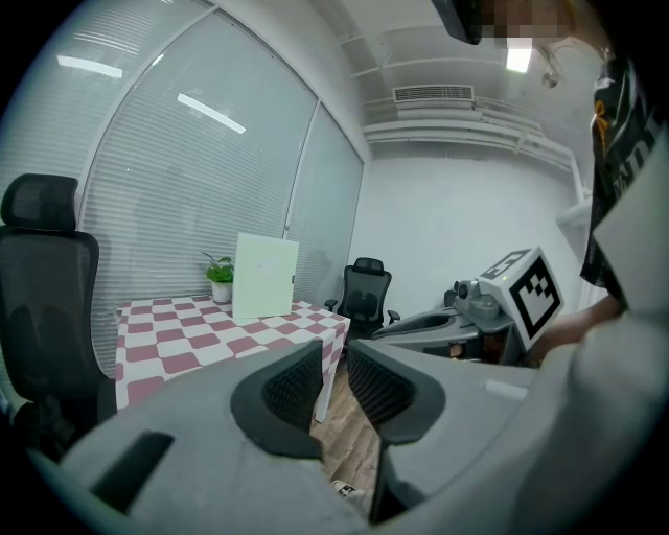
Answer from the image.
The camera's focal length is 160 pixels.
### What's the camera's distance to point 332,347? A rough figure will do.
approximately 0.61 m

### What's the camera depth reading for the little potted plant at 220,277? A rough figure will do.
approximately 0.62 m

### Which sits further from the lens, point 286,263 or point 453,160?
point 453,160

### Determine the distance from point 335,356 to the little potted plant at 220,277. A rough figure will do.
approximately 0.63 m

### How far does point 370,227 lie from the point of view of this shot? A rough figure will do.
approximately 1.99 m

### how far away is point 335,356 from the camera in this shot
A rough figure will do.
approximately 0.64 m

### Distance of point 344,229 from the lens? A rough figure will do.
approximately 1.85 m

### What is the depth value of point 430,340? A rough figure will do.
approximately 0.12 m

